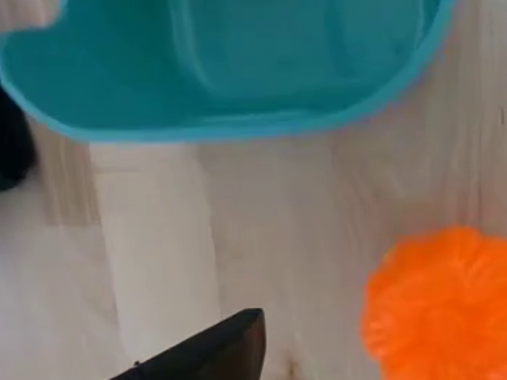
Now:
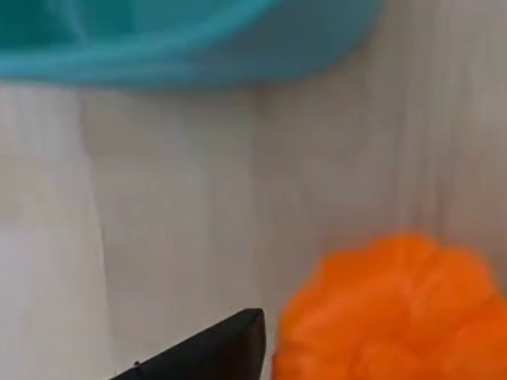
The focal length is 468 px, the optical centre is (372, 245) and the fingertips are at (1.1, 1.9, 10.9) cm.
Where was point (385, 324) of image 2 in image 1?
[444, 296]
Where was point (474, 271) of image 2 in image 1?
out of view
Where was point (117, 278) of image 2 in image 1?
[226, 258]
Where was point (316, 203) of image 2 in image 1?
[384, 200]
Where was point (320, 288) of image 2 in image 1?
[396, 267]
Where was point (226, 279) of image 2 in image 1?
[313, 259]
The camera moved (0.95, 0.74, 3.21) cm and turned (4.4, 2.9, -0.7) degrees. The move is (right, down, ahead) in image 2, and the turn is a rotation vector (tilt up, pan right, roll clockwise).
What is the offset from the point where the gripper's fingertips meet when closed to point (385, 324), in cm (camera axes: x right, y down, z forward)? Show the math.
Same point in image 1: (444, 296)
Lens distortion: small
Without the rotation = (444, 296) rotated by (-4.4, -2.9, 0.7) degrees = (420, 333)
Shift in x = 420 − 385 = 35 px
Pixels from centre = 420 − 372 = 48 px
Depth = (focal length × move right − pixels from centre × move ahead) / shift = (468 × 0.95 − 48 × 3.21) / 35 = (444.6 − 154.08) / 35 = 290.52 / 35 = 8.3 cm
Right of the camera = (x − centre x) × depth / focal length = (385 − 372) × 8.3 / 468 = 0.2 cm
Down from the camera = (y − centre y) × depth / focal length = (324 − 245) × 8.3 / 468 = 1.4 cm
Offset = (right, down, depth) − fingertips = (0.2, 1.4, 8.3) − (1.1, 1.9, 10.9) = (-0.9, -0.5, -2.6) cm
If I closed now, would that point be between the fingertips? maybe
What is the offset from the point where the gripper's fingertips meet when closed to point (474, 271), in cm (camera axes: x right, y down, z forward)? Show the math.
Same point in image 1: out of view, so can't triangulate
Estimated depth ≈ 8.9 cm
Right of the camera = (x − centre x) × depth / focal length = (474 − 372) × 8.9 / 468 = 1.9 cm
Down from the camera = (y − centre y) × depth / focal length = (271 − 245) × 8.9 / 468 = 0.5 cm
Offset = (right, down, depth) − fingertips = (1.9, 0.5, 8.9) − (1.1, 1.9, 10.9) = (0.8, -1.4, -2.0) cm
If I closed now, would that point be between the fingertips? no
